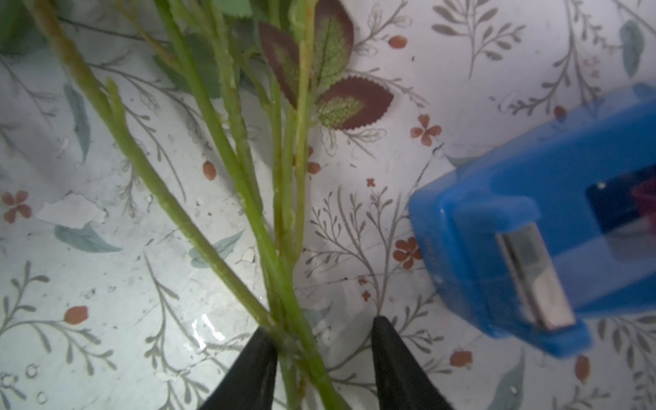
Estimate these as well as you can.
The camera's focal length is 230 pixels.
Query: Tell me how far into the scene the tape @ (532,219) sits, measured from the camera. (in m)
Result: The tape @ (532,219) sits about 0.056 m away.
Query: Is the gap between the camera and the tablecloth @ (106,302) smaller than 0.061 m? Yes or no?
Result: No.
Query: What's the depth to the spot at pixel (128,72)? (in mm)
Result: It's 106 mm away.
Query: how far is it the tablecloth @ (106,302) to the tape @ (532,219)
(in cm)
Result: ~16.1 cm
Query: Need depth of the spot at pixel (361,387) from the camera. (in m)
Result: 0.098 m from the camera.
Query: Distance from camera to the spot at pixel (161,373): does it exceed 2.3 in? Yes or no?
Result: Yes.
